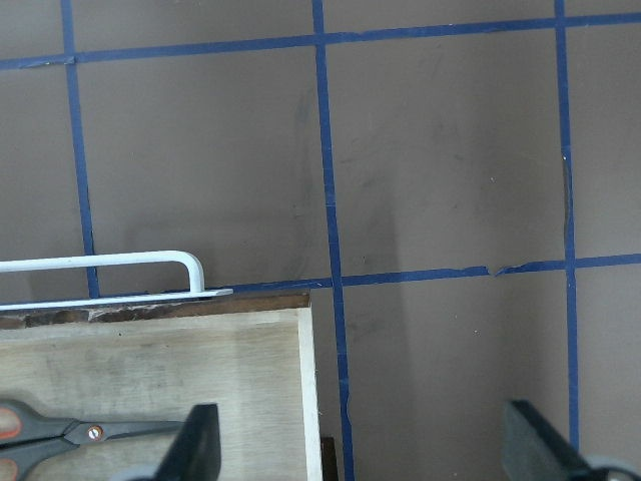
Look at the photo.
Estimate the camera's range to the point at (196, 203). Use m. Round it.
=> Approximately 0.46 meters.
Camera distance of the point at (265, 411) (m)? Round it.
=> Looks like 0.36 meters.
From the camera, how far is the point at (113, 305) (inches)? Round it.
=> About 12 inches.
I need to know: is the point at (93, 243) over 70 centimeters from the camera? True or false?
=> False.
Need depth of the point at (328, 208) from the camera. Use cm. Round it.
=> Approximately 47 centimeters.
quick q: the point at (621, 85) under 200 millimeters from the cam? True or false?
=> False.
